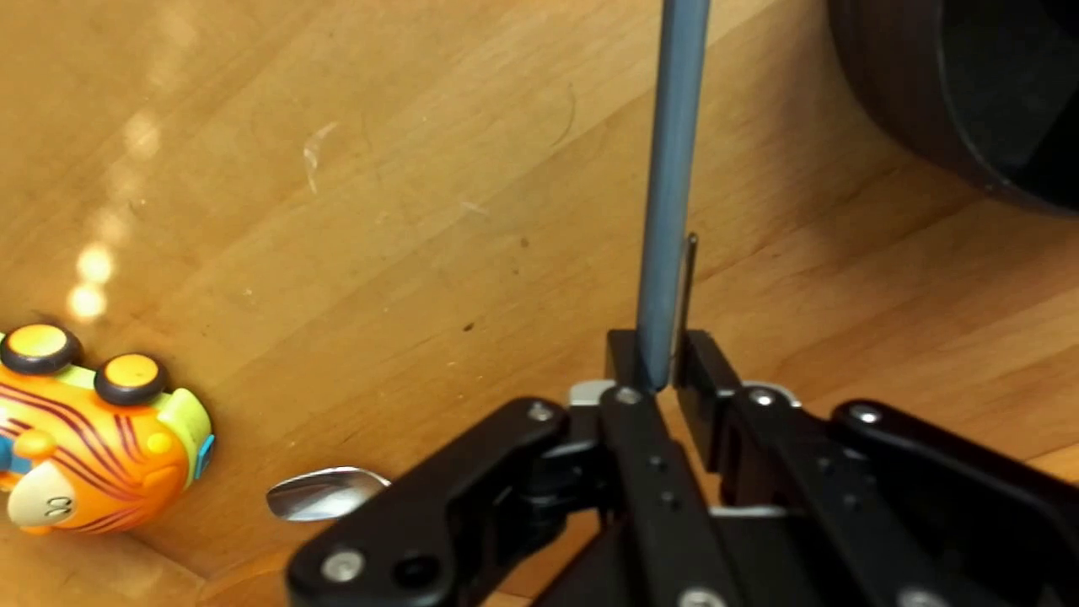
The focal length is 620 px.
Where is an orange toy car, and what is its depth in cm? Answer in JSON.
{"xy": [93, 447], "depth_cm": 28.4}
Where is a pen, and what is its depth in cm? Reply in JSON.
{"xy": [673, 152], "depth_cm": 13.8}
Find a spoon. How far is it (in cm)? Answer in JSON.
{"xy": [328, 493], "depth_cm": 35.4}
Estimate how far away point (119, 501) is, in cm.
30.0
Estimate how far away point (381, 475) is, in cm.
36.3
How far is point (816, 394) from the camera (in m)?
0.309
